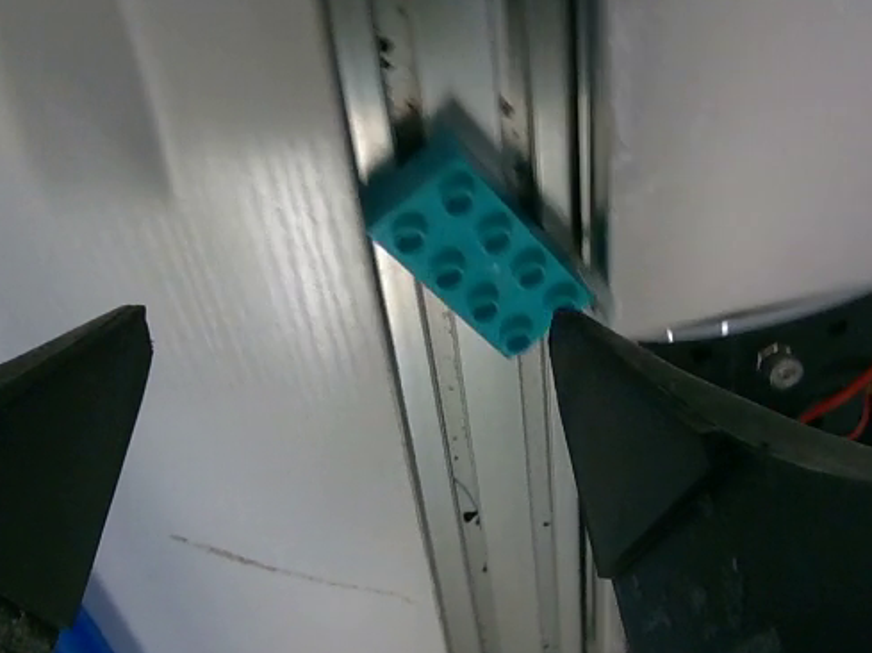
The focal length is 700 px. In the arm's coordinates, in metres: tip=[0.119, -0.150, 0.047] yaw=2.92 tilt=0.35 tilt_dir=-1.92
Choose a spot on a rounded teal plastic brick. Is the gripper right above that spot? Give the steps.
Rounded teal plastic brick: pixel (436, 209)
Where the gripper would land: (345, 232)
Error right in the picture ≈ 0.023 m
Error up in the picture ≈ 0.007 m
Picture right, in the arm's axes = (cos(yaw), sin(yaw)) = (cos(2.92), sin(2.92)) = (-0.976, 0.220)
Picture up, in the arm's axes = (-sin(yaw), cos(yaw)) = (-0.220, -0.976)
Move = error right * picture right + error up * picture up = 0.023 * (-0.976, 0.220) + 0.007 * (-0.220, -0.976) = (-0.024, -0.002) m
Goal = tip + move = (0.119, -0.150) + (-0.024, -0.002) = (0.095, -0.152) m
Distance to move = sqrt((-0.024)^2 + (-0.002)^2) = 0.024 m
Lined up (within 0.02 m)? 0.024 >= 0.02, so no
